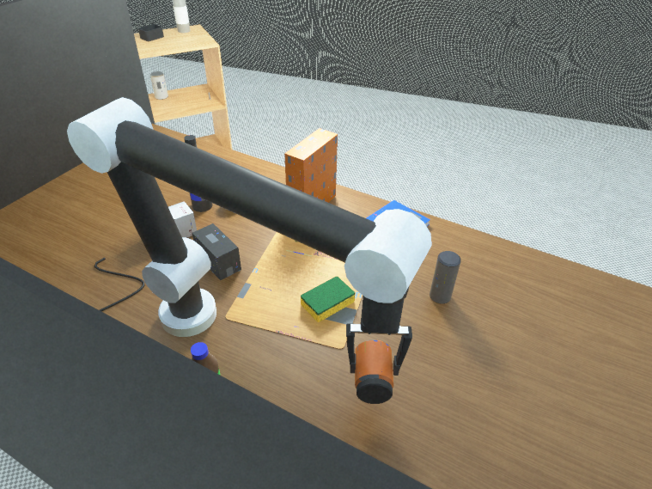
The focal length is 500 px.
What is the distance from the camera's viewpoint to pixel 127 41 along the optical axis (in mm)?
1667

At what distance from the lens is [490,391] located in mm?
1031

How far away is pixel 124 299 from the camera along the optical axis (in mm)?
1204

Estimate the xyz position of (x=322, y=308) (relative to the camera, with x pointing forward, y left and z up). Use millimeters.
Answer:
(1148, 8, -149)

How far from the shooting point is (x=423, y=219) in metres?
1.43

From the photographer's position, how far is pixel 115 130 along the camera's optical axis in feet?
2.81

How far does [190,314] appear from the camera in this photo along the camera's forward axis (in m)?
1.12

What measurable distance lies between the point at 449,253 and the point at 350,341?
406 millimetres

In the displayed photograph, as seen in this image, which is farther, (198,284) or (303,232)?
(198,284)

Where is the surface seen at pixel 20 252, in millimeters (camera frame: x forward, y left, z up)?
(1332, 822, -21)

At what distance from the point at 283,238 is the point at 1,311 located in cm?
77.8

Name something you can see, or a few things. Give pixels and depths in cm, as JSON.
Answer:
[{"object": "box", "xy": [218, 251], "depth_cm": 122.9}, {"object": "jar", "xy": [374, 372], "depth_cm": 89.9}]

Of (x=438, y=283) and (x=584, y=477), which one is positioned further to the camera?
(x=438, y=283)

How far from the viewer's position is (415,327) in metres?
1.16

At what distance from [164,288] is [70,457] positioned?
18.63 inches

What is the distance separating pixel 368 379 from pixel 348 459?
46.5cm

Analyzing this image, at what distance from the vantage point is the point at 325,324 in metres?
1.16

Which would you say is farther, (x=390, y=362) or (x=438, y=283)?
(x=438, y=283)
